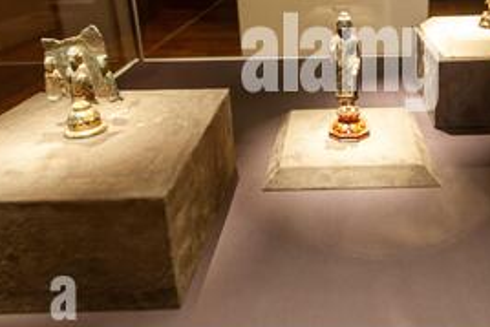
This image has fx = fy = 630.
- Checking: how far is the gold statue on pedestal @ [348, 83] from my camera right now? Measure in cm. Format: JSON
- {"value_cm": 76.5}
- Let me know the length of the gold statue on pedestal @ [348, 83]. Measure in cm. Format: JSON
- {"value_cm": 15.6}
